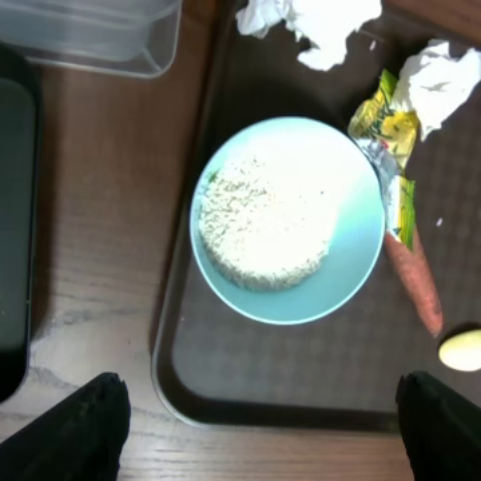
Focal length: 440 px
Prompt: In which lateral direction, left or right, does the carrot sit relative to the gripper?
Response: right

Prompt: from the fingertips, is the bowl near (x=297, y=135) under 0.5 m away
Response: yep

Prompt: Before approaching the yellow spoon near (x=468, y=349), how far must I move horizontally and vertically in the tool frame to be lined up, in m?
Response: 0.169 m right, 0.159 m down

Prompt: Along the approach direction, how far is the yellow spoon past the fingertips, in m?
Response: 0.204 m

